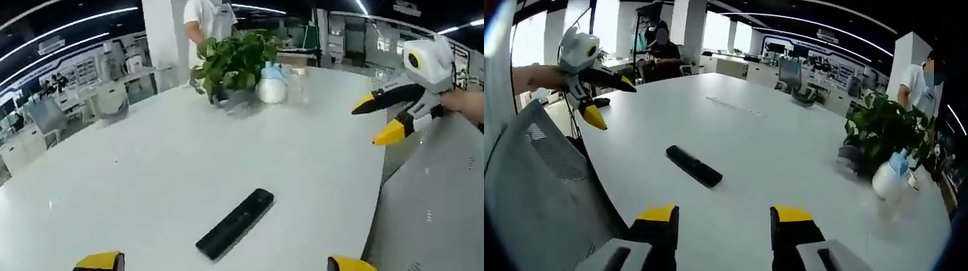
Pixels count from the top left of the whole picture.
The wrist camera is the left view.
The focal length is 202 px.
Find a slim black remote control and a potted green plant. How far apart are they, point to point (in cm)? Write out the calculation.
Slim black remote control: pixel (236, 224), depth ~ 29.3 cm
Potted green plant: pixel (235, 64), depth ~ 66.5 cm
Gap in the image plane ~ 43.0 cm
Depth gap = 66.5 - 29.3 = 37.2 cm
Distance = sqrt(gap in the image plane**2 + depth gap**2) = sqrt(43.0**2 + 37.2**2) = 56.9 cm
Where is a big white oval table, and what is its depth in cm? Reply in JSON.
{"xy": [150, 179], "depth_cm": 43.0}
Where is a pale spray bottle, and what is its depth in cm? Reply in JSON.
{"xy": [270, 85], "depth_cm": 68.7}
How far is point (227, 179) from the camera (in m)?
0.40
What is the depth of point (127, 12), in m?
3.56
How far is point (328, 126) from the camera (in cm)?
52.9
